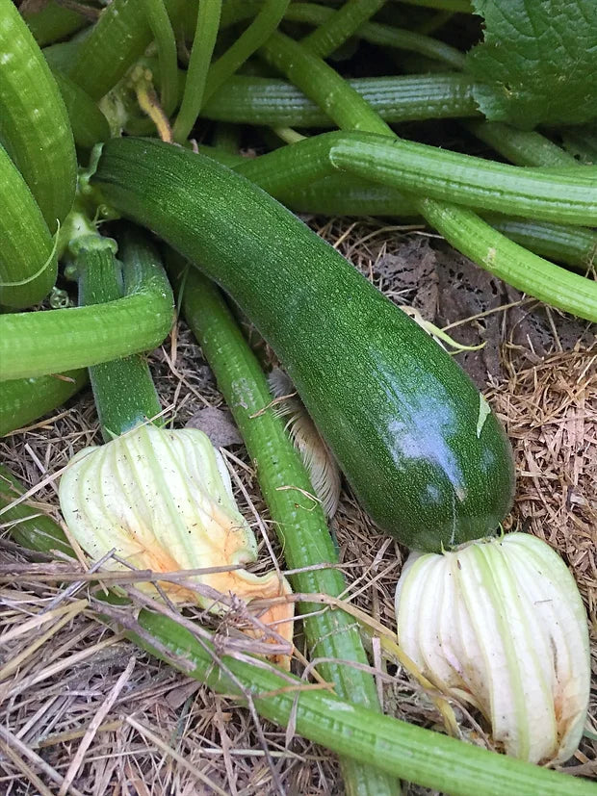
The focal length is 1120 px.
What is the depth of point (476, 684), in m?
0.449
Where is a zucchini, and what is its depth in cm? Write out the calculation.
Location: (331, 346)
Edge pixels: (129, 138), (499, 522)
Size in pixels = √((499 - 129)² + (522 - 138)²) = 533 px
True size ≈ 23.0 cm
Depth = focal length × true size / size in pixels = 1120 × 23.0 / 533 = 48.3 cm
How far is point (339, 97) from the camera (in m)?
0.546
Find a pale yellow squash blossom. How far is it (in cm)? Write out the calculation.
Location: (168, 518)
Edge pixels: (80, 452), (292, 610)
Size in pixels = √((292 - 80)² + (610 - 452)²) = 264 px
True size ≈ 10.9 cm
Depth = focal length × true size / size in pixels = 1120 × 10.9 / 264 = 46.2 cm
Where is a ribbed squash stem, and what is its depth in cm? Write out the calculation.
Location: (373, 89)
Edge pixels: (205, 104), (473, 96)
Size in pixels = √((473 - 205)² + (104 - 96)²) = 268 px
True size ≈ 13.5 cm
Depth = focal length × true size / size in pixels = 1120 × 13.5 / 268 = 56.4 cm
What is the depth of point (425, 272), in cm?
56.0
